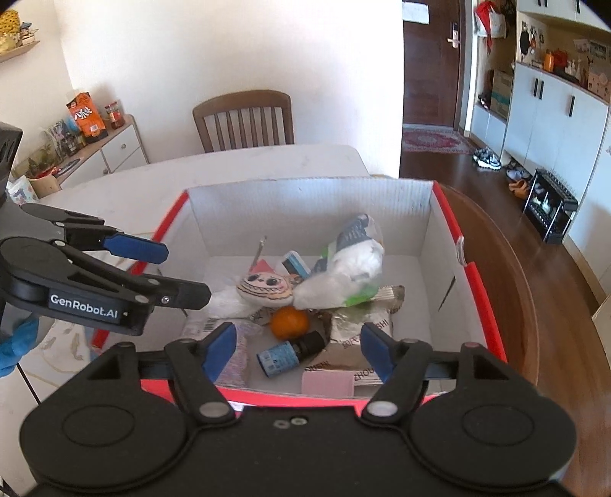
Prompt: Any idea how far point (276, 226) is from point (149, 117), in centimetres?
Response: about 126.8 cm

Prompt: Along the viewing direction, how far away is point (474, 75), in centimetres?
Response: about 191.8 cm

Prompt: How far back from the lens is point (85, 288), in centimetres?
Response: about 10.0 cm

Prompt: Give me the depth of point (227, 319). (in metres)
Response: about 0.252 m

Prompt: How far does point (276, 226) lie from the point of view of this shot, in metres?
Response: about 0.330 m

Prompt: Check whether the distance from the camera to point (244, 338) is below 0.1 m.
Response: no

